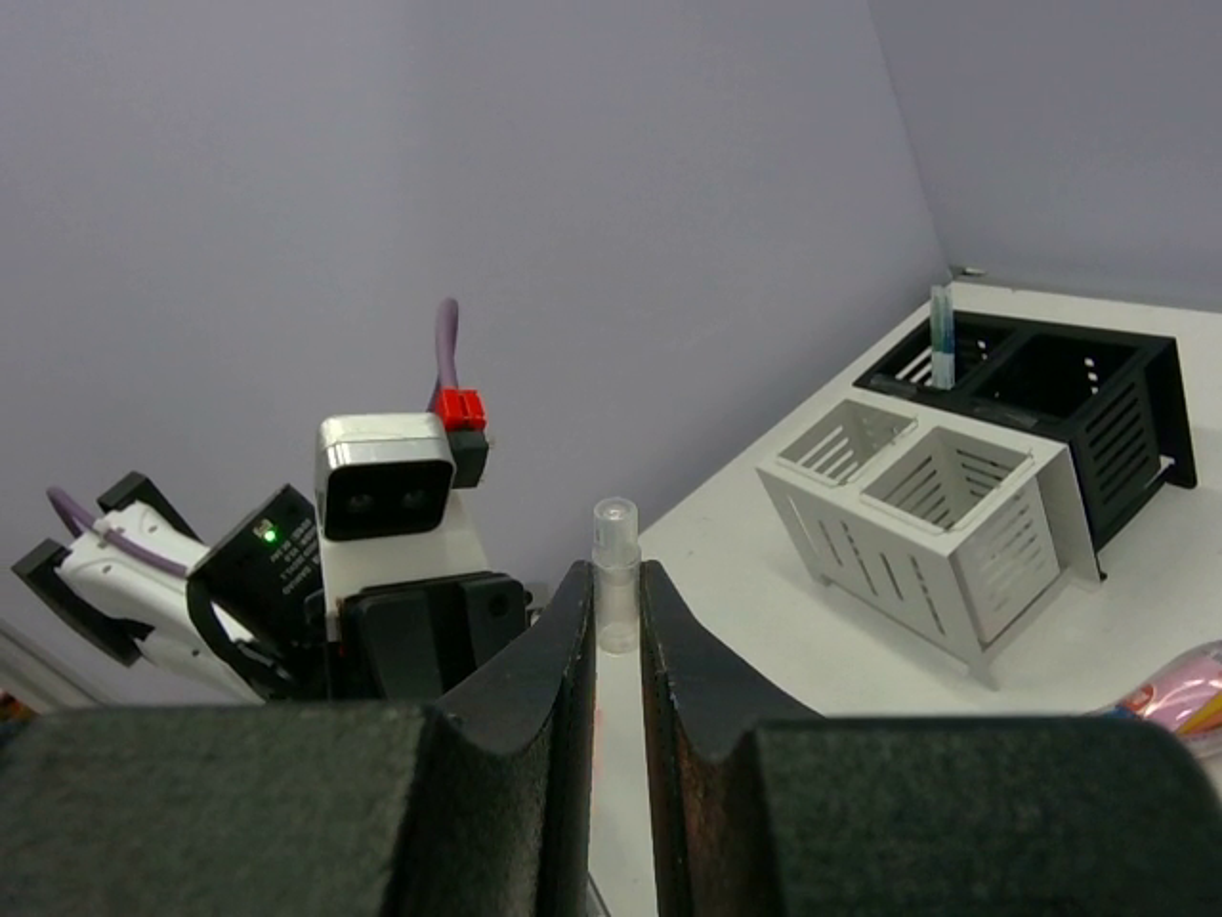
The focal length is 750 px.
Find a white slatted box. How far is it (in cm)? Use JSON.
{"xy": [913, 530], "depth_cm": 45.0}
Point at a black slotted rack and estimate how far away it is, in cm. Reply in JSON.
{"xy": [1066, 386], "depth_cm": 54.4}
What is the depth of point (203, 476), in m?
0.672
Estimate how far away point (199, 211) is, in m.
0.615
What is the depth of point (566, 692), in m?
0.083
